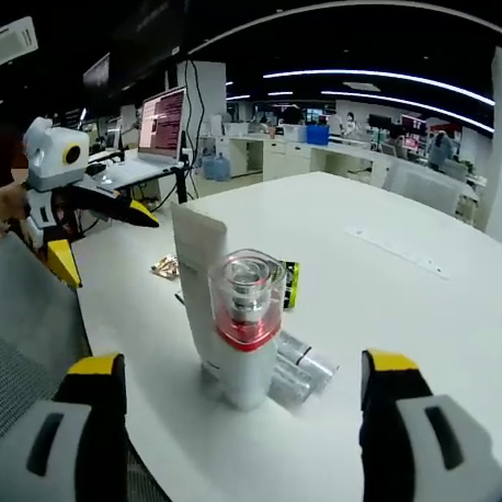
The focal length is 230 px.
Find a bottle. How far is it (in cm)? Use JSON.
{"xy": [247, 281], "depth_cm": 12.3}
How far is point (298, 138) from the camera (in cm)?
259.2
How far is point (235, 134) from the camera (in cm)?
343.9
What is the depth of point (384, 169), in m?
1.859
